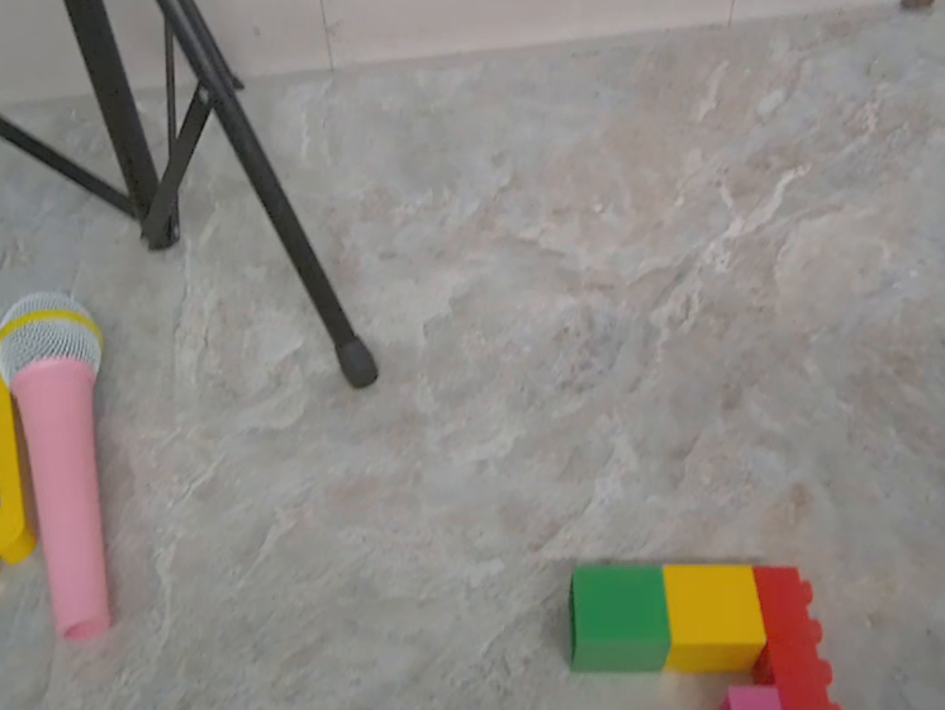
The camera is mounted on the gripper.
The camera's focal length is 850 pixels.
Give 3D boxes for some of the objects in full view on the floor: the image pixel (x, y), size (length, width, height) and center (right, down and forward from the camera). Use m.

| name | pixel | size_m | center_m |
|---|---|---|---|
| yellow block | [717, 623] | [0.037, 0.031, 0.028] | [0.099, 0.105, 0.356] |

